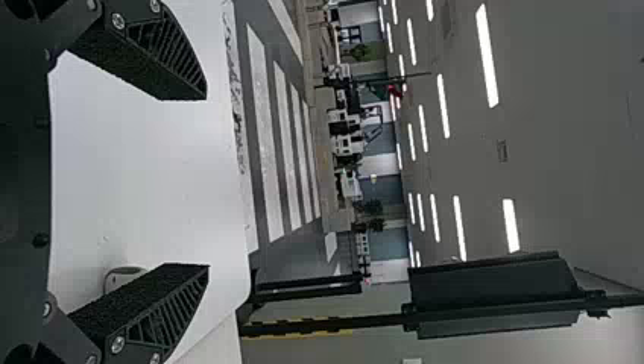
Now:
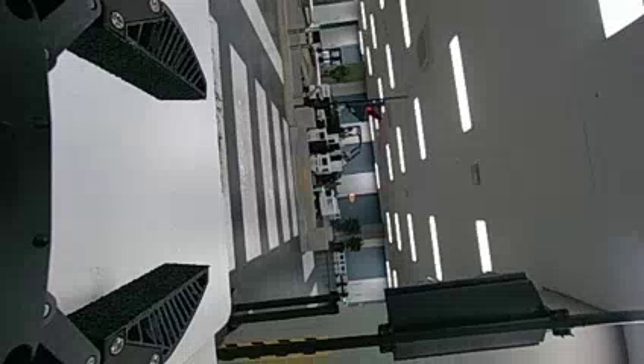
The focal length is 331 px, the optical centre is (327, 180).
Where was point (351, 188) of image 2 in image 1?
[372, 170]
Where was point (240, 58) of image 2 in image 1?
[258, 38]
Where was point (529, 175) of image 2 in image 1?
[561, 150]
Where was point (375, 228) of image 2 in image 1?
[398, 209]
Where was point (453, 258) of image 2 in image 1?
[478, 238]
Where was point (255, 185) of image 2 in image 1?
[276, 167]
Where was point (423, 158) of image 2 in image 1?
[446, 136]
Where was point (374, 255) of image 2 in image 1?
[397, 236]
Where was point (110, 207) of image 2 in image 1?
[118, 178]
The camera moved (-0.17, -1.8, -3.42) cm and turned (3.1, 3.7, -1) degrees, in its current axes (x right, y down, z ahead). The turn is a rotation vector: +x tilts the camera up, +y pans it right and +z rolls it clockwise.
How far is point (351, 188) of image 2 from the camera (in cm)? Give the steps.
In image 1: (372, 170)
Lens distortion: small
Without the rotation = (372, 170) rotated by (-3.1, -3.7, 1) degrees = (350, 189)
Shift in x = 350 − 351 = -1 px, too small to triangulate
Depth ≈ 1324.2 cm
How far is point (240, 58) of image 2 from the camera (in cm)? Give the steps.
In image 1: (258, 38)
Lens distortion: small
Without the rotation = (258, 38) rotated by (-3.1, -3.7, 1) degrees = (239, 55)
Shift in y = 55 − 58 = -3 px, too small to triangulate
Depth ≈ 377.9 cm
